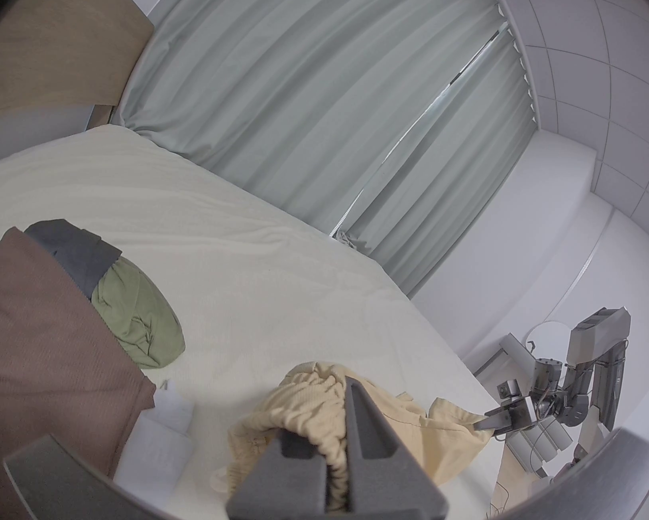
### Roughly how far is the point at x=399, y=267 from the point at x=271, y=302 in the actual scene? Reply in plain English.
1.66 m or so.

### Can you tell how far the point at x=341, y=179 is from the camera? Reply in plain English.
1.23 m.

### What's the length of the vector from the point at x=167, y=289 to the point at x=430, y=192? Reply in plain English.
approx 1.76 m

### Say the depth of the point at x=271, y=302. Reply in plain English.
0.42 m.

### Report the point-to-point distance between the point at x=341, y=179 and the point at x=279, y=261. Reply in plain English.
Somewhere around 0.84 m.

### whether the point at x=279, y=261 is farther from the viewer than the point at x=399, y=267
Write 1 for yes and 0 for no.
0

